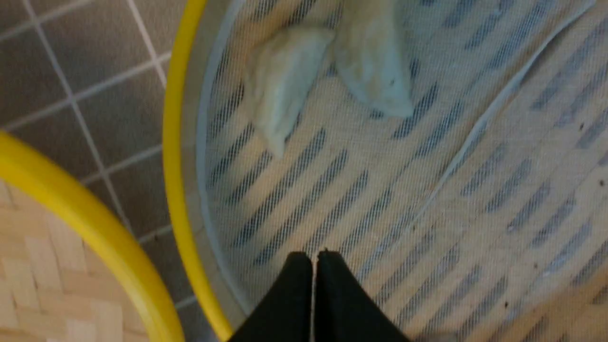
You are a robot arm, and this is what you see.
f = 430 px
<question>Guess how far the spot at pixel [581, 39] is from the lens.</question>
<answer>around 191 mm</answer>
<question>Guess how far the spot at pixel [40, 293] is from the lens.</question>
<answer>around 181 mm</answer>
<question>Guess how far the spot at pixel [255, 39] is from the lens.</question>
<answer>around 194 mm</answer>
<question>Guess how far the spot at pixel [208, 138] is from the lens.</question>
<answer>around 194 mm</answer>
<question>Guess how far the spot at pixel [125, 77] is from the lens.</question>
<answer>around 216 mm</answer>
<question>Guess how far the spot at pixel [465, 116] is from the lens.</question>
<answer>around 196 mm</answer>
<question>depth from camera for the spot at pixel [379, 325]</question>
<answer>around 79 mm</answer>
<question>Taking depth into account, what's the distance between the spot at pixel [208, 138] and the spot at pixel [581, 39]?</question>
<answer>around 172 mm</answer>
